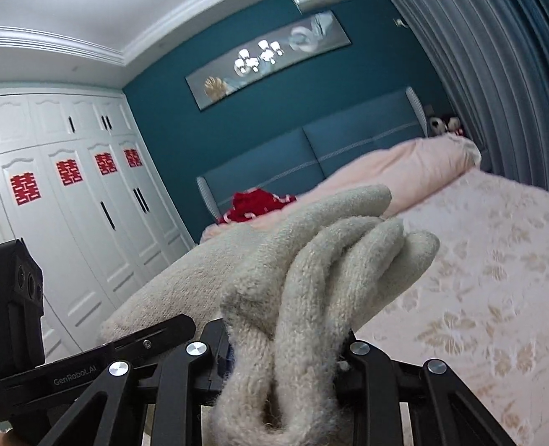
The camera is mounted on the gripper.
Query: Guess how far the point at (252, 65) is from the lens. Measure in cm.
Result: 194.3 centimetres
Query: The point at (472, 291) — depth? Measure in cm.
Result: 50.2 centimetres
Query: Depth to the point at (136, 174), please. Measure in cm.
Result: 206.0 centimetres
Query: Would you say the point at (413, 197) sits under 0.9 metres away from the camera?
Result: No
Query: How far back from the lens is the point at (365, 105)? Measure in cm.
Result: 181.9 centimetres
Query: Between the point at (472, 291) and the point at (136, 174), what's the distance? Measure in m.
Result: 2.400 metres
